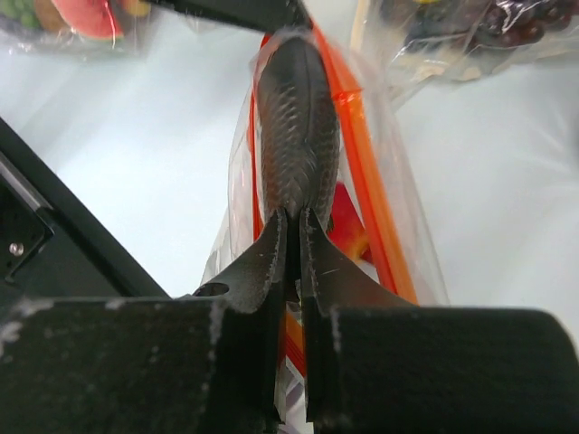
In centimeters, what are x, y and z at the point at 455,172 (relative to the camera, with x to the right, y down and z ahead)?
(18.2, -4.5, 37.9)

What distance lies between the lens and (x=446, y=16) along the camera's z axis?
354 millimetres

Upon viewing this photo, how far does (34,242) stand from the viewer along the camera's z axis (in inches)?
15.93

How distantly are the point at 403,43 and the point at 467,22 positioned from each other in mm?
63

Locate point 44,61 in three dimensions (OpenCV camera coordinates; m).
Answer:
(-0.328, -0.207, 0.492)

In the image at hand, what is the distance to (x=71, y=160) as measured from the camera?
446 mm

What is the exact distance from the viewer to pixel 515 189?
361 mm

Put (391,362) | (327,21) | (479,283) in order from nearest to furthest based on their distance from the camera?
(391,362) → (479,283) → (327,21)

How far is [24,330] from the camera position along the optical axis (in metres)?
0.04

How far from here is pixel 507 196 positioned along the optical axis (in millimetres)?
359

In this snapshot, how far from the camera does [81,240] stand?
1.335 ft

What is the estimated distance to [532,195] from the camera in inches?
13.99

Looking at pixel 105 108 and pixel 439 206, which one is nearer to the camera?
pixel 439 206

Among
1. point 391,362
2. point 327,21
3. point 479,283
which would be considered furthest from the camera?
point 327,21

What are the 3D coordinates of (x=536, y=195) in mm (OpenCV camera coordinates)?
(255, -18, 354)

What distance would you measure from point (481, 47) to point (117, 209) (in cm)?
42.8

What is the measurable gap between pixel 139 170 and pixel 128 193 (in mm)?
30

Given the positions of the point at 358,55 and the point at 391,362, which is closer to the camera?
the point at 391,362

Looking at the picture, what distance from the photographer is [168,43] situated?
0.46 meters

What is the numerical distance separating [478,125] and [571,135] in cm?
9.3

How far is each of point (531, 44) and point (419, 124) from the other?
128mm

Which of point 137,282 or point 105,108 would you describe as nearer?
point 137,282
